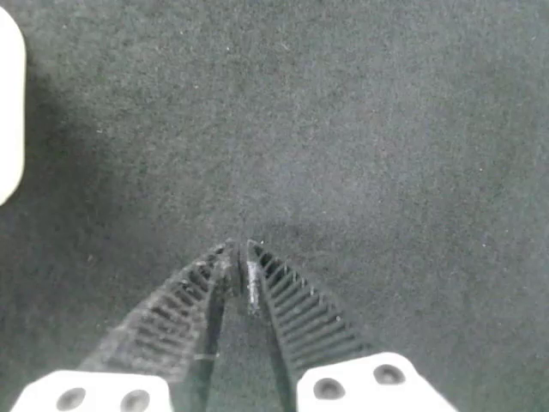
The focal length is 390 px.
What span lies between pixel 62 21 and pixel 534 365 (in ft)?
0.70

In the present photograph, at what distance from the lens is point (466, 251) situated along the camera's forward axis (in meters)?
0.15

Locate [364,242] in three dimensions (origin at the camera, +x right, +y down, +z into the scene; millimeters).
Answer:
(35, 16, 143)

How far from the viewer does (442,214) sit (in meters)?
0.15

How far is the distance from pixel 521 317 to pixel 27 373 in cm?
17.9

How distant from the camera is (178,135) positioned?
0.14m

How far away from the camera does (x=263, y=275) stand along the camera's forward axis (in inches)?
4.51

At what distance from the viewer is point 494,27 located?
0.491 feet

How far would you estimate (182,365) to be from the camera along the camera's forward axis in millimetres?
81

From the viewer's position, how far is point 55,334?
0.438 ft

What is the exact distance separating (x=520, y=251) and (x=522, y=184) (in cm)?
2.6

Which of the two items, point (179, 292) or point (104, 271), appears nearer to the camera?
point (179, 292)

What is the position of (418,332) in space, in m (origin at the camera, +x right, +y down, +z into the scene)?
(0.055, 0.049, 0.145)

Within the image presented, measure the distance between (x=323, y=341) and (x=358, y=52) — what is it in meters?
0.10

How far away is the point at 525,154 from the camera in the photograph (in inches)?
5.90

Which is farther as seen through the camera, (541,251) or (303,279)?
(541,251)

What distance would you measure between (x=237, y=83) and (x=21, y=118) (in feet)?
0.24

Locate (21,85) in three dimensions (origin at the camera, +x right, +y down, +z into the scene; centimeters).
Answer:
(-8.3, -3.9, 13.2)

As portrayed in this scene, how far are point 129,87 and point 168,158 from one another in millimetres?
28

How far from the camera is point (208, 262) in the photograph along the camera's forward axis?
4.48 inches

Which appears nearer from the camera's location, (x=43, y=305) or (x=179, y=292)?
(x=179, y=292)
